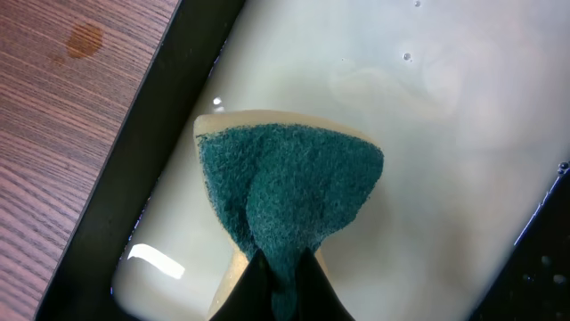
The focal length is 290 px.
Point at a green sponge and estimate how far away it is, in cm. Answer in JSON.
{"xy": [285, 188], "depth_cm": 8.9}
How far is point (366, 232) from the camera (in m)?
0.144
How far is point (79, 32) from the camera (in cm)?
14.2
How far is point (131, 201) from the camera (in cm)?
13.1
